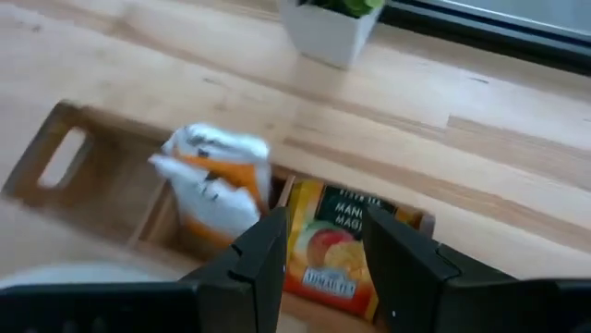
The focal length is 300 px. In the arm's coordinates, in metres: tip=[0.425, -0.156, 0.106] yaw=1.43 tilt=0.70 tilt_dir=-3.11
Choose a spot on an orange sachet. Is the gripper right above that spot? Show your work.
Orange sachet: pixel (322, 254)
Going straight down, the gripper lands at: (334, 236)
Gap right in the picture ≈ -0.007 m
Gap up in the picture ≈ -0.010 m
Picture right, in the arm's axes = (cos(yaw), sin(yaw)) = (cos(1.43), sin(1.43)) = (0.140, 0.990)
Picture up, in the arm's axes = (-sin(yaw), cos(yaw)) = (-0.990, 0.140)
Move = gap right × picture right + gap up × picture up = -0.007 × (0.140, 0.990) + (-0.010) × (-0.990, 0.140) = (0.009, -0.008) m
Goal = tip + move = (0.425, -0.156) + (0.009, -0.008) = (0.434, -0.164) m
Length of the move = √(0.009² + (-0.008)²) = 0.012 m
Lined up (within 0.02 m)? 0.012 < 0.02, so yes
